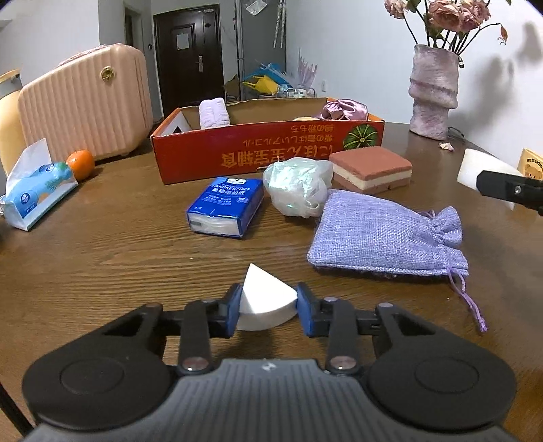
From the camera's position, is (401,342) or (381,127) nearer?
(401,342)

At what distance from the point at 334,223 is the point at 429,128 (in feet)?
1.710

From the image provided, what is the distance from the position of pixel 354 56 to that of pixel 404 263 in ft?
4.738

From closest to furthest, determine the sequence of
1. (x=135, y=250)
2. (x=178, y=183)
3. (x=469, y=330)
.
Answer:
(x=469, y=330) → (x=135, y=250) → (x=178, y=183)

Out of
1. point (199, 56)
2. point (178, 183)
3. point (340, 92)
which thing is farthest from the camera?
point (199, 56)

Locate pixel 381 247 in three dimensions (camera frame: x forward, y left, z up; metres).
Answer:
(0.170, -0.080, -0.015)

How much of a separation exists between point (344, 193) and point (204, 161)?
0.605 feet

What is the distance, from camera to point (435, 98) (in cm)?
44.6

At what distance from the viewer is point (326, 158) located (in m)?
0.344

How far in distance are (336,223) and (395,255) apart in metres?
0.053

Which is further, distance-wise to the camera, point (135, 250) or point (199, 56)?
point (199, 56)

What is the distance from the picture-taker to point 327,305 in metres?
0.105

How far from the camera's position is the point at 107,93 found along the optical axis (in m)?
0.351

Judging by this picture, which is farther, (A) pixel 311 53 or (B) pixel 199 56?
(B) pixel 199 56

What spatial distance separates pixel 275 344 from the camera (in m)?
0.145

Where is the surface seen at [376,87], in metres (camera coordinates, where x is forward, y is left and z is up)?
(1.046, -0.526, 0.692)

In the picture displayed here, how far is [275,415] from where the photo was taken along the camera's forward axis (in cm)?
4.2

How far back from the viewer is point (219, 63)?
3793mm

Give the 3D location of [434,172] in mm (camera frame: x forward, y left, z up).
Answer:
(350, -272, 89)

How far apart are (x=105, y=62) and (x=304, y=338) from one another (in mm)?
517

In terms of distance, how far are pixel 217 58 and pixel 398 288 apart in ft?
15.697

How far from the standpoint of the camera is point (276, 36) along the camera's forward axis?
2.296m

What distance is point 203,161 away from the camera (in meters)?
0.314
